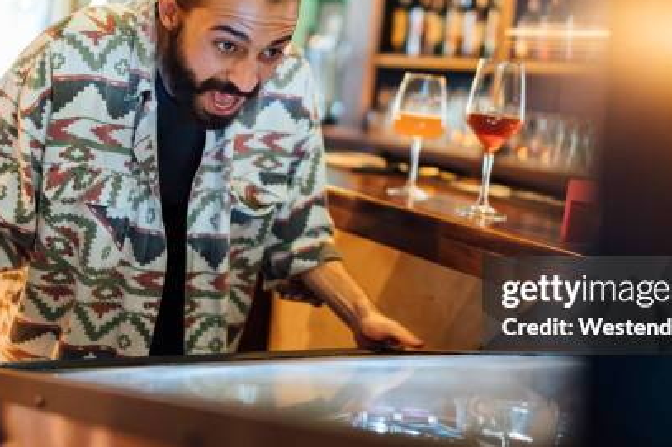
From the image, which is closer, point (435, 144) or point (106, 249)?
point (106, 249)

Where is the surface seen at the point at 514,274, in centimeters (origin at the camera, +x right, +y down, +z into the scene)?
(24, 7, 123)

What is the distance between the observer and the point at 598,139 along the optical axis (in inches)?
18.4

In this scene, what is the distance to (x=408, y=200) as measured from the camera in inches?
63.6

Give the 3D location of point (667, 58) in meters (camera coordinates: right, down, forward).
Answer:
(0.16, -0.08, 0.45)

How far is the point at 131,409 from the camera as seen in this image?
1.75ft

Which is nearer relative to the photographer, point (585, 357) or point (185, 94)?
point (585, 357)

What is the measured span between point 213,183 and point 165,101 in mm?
133

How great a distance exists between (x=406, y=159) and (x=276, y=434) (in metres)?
2.70

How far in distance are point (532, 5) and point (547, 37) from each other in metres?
0.17

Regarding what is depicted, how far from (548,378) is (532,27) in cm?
284

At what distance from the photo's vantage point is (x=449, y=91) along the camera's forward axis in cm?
392

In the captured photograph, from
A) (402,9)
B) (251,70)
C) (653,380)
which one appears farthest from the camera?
(402,9)

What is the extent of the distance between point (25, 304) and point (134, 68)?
0.36m

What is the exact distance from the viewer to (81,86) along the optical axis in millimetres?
1263

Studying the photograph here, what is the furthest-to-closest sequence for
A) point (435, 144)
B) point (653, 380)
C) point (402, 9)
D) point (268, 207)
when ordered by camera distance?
point (402, 9)
point (435, 144)
point (268, 207)
point (653, 380)

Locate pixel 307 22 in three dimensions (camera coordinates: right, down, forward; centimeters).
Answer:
(-29, -208, 957)

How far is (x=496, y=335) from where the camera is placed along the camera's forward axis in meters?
0.96

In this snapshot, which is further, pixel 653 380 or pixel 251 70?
pixel 251 70

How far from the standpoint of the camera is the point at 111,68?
1283 millimetres

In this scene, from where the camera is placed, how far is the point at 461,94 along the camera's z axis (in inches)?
139

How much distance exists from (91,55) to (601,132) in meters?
0.96

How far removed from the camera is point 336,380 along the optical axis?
80 cm
